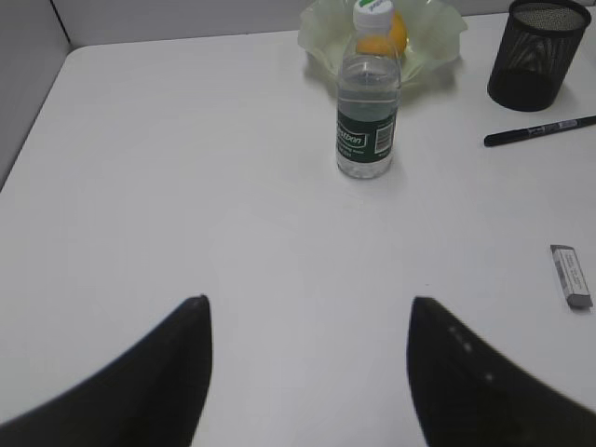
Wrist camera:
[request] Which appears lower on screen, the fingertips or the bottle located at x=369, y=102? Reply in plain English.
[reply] The fingertips are lower in the frame.
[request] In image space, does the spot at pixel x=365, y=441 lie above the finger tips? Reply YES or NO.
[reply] NO.
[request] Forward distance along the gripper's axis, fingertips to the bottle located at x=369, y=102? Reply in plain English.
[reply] To be level with the bottle located at x=369, y=102, the gripper must still advance 0.314 meters.
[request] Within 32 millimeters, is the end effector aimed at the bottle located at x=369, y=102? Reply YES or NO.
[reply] NO
